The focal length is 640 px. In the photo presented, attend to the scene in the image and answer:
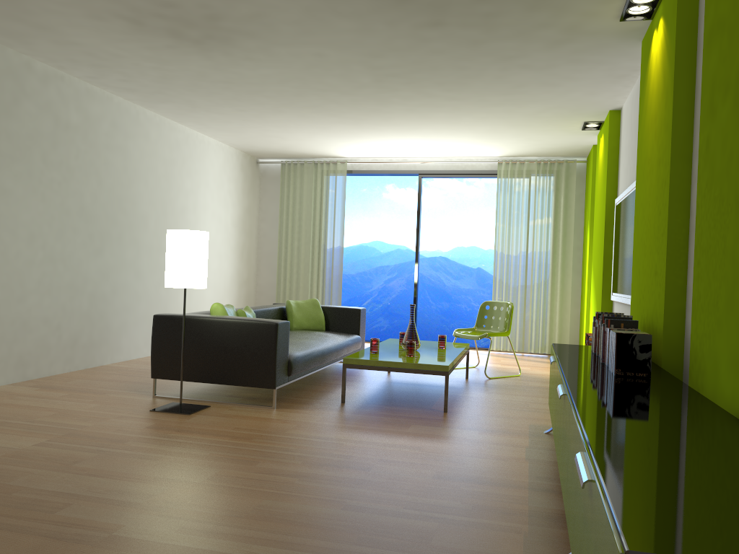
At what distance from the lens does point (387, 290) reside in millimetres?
15248

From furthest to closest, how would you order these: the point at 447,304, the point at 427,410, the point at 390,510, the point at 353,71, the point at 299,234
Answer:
the point at 447,304 → the point at 299,234 → the point at 353,71 → the point at 427,410 → the point at 390,510

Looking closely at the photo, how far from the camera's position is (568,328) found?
8384 mm

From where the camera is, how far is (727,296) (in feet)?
7.28

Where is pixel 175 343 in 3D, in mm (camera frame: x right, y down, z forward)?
(-1437, 490, 4747)

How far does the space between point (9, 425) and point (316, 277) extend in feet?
18.6

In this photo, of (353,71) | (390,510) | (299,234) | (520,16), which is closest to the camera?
(390,510)

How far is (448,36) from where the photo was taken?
4362mm

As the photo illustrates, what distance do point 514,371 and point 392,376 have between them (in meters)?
1.54

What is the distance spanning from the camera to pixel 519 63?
15.9ft

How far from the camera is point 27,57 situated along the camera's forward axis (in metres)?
5.15

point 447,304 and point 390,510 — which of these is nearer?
point 390,510

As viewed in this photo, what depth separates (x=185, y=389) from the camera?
16.9 feet

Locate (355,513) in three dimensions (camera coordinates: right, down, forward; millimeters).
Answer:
(-58, 982, 2660)

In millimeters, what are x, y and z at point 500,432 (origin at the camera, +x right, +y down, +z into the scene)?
(851, 1010, 4158)

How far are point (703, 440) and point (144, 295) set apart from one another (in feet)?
20.0

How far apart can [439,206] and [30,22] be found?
451 inches

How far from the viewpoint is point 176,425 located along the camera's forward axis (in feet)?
13.1

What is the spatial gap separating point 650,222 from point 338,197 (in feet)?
19.3

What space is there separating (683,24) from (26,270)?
16.3 feet

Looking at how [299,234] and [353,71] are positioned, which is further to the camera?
[299,234]

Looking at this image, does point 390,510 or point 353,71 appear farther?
point 353,71

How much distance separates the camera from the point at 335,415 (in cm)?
445
